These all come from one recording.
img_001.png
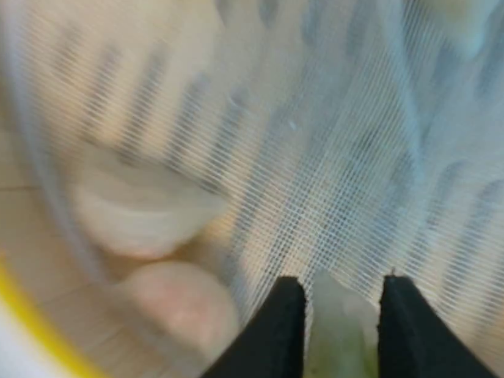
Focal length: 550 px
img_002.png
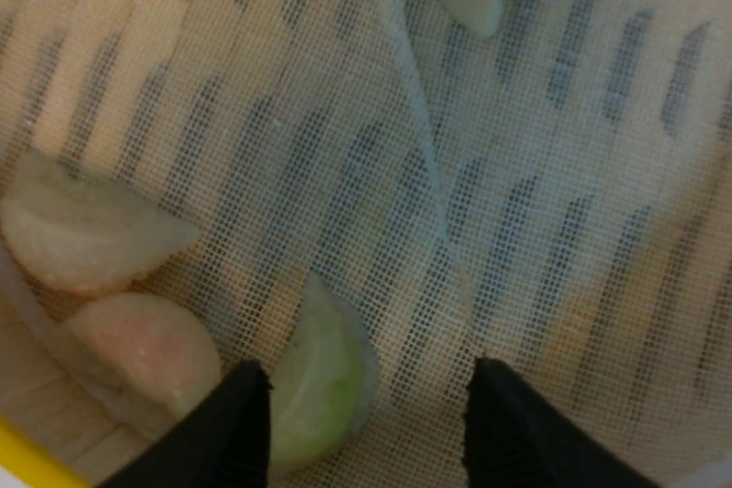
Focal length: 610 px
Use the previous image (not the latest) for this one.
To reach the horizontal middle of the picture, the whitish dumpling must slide right.
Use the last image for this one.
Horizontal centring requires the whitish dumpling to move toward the right.
